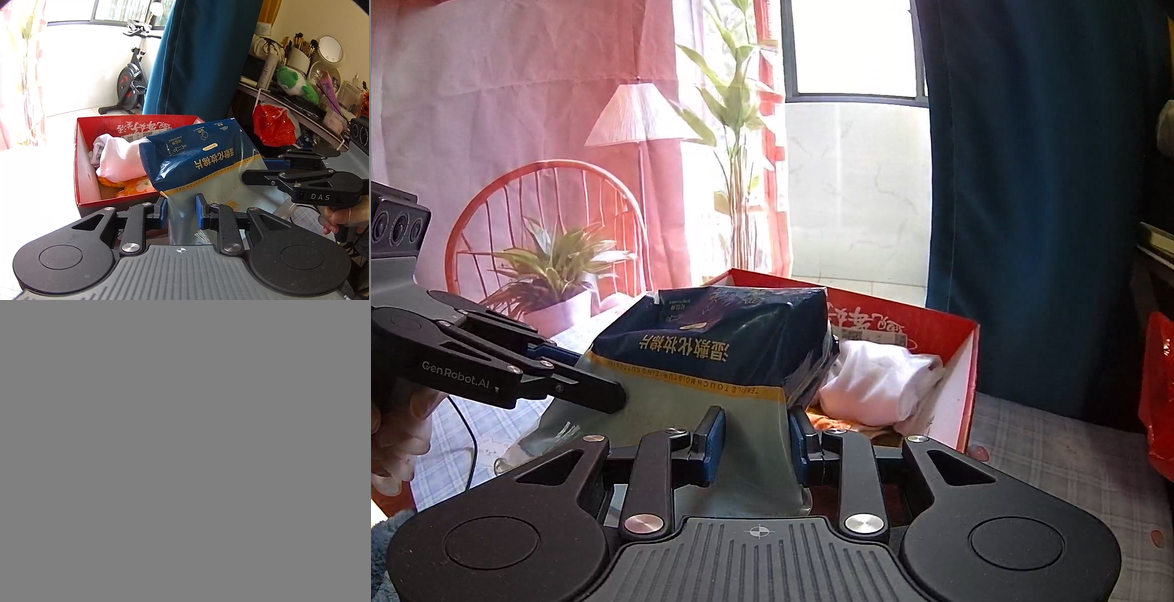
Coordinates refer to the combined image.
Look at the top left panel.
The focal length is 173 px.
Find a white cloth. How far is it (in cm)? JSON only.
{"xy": [120, 159], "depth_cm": 28.6}
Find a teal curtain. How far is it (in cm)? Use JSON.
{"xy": [198, 58], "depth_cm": 45.4}
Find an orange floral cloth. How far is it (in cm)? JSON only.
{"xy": [134, 187], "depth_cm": 30.9}
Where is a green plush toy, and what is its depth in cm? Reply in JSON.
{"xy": [297, 85], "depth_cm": 49.8}
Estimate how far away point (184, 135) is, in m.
0.175
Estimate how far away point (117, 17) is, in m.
1.433
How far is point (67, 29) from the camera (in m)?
1.086
